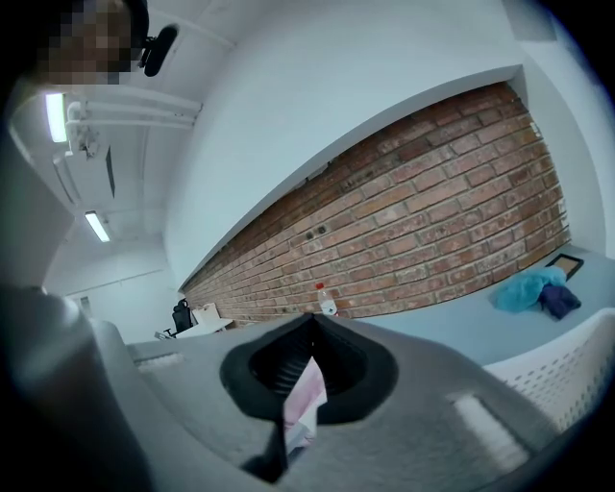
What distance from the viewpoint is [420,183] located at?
0.405 meters

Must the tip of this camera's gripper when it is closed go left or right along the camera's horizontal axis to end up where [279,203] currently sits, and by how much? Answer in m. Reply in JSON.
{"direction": "left", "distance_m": 0.154}

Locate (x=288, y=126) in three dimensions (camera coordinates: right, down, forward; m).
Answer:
(-0.082, -0.453, 0.476)

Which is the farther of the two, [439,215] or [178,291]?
[178,291]

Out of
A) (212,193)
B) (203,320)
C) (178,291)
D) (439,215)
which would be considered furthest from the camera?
(178,291)

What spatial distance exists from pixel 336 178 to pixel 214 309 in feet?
6.473

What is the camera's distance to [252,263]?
37.56 inches

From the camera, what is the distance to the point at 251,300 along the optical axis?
1052mm

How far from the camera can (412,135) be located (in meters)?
0.377

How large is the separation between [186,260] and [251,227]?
1.433 m

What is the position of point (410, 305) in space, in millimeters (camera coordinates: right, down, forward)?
(398, 248, 480)

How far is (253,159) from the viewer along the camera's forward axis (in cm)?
60.5

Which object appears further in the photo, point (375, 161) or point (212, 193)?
point (212, 193)

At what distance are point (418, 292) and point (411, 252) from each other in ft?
0.531

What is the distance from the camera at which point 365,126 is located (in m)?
0.363

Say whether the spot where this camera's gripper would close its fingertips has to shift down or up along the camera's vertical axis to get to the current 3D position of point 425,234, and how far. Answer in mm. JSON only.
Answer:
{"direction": "up", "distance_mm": 78}

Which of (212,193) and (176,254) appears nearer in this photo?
(212,193)

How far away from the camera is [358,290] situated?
0.590m

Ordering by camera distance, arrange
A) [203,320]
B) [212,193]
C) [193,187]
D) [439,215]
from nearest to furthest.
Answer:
[439,215] → [212,193] → [193,187] → [203,320]

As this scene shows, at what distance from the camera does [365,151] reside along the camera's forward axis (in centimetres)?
47.8

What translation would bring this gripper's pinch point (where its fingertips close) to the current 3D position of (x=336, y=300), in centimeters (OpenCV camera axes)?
(13.4, 22.2, 54.8)

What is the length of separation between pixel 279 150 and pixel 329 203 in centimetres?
29.8

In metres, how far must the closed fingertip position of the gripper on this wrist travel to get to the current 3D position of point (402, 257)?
0.508

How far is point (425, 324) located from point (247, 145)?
41.83 inches

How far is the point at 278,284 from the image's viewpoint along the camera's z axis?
0.851 meters

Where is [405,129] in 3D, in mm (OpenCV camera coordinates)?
(342, -403, 383)

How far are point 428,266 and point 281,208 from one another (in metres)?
0.700
